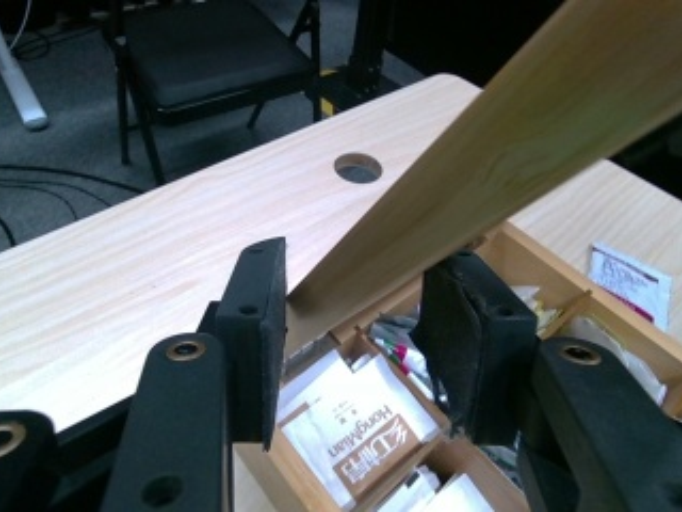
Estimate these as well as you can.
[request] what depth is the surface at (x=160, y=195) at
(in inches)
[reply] Approximately 16 inches.
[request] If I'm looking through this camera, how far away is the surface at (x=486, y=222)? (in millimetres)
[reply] Roughly 64 millimetres.
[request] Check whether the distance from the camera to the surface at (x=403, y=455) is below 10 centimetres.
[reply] no
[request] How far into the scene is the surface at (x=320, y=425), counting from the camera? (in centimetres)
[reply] I'd estimate 23 centimetres.
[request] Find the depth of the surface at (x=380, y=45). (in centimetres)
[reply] Roughly 157 centimetres from the viewpoint.
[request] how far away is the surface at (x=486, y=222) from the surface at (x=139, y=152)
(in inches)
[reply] Around 60 inches, point to point.
